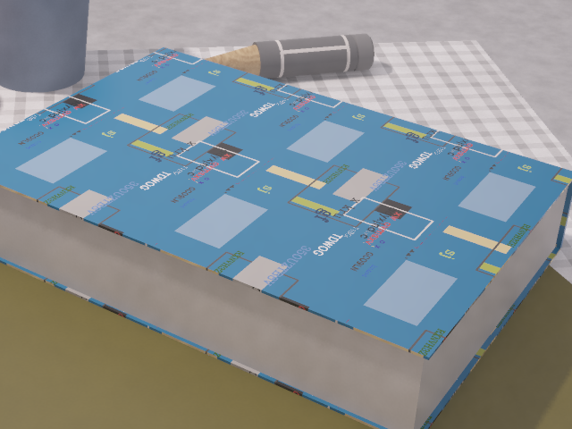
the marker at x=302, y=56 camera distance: 54.1 cm
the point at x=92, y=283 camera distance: 37.7 cm
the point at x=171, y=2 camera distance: 301.0 cm
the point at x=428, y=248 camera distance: 35.6 cm
